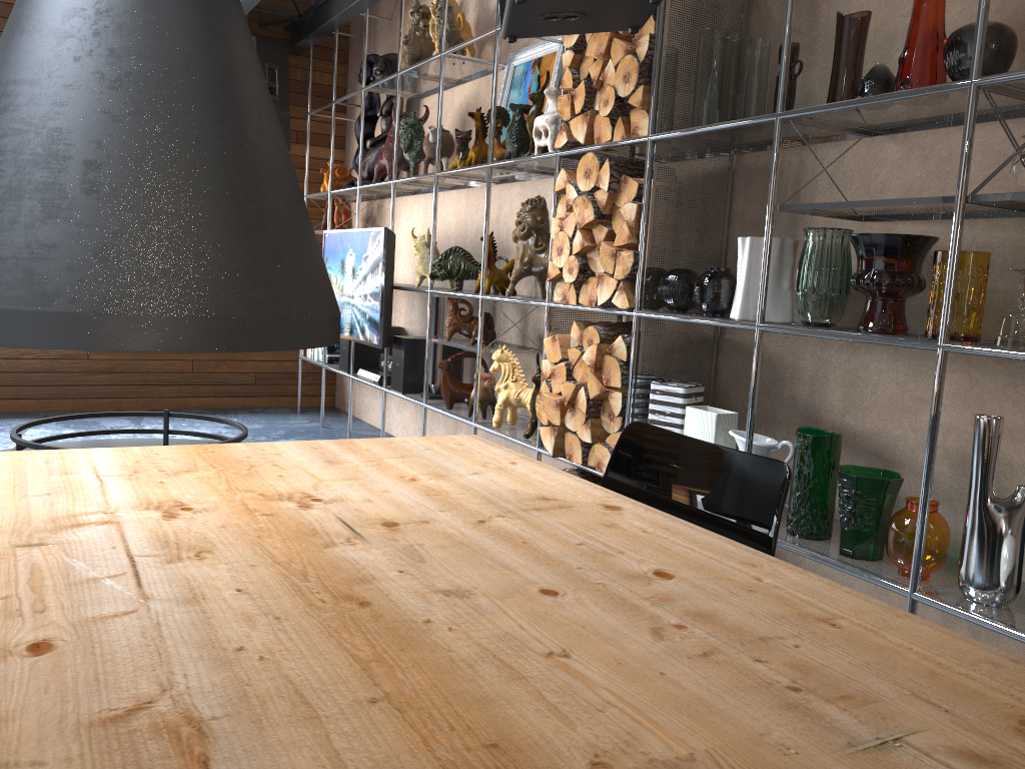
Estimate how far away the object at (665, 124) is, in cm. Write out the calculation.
Opposite edges: (635, 108), (718, 152)
Real span ≈ 32.1 cm
Apparent span = sqrt((718 - 635)^2 + (152 - 108)^2) = 94 px
Focal length ≈ 890 px
Depth = focal length * real span / apparent span = 890 * 32.1 / 94 = 303.9 cm
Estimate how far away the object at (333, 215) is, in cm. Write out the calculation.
Opposite edges: (334, 196), (331, 228)
Real span ≈ 22.7 cm
Apparent span = sqrt((334 - 331)^2 + (228 - 196)^2) = 32 px
Depth = focal length * real span / apparent span = 890 * 22.7 / 32 = 631.3 cm
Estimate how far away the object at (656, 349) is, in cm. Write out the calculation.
Opposite edges: (610, 344), (691, 353)
Real span ≈ 28.7 cm
Apparent span = sqrt((691 - 610)^2 + (353 - 344)^2) = 81 px
Depth = focal length * real span / apparent span = 890 * 28.7 / 81 = 315.3 cm
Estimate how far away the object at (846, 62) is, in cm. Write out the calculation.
Opposite edges: (854, 12), (844, 100)
Real span ≈ 23.2 cm
Apparent span = sqrt((854 - 844)^2 + (100 - 12)^2) = 89 px
Depth = focal length * real span / apparent span = 890 * 23.2 / 89 = 232.0 cm
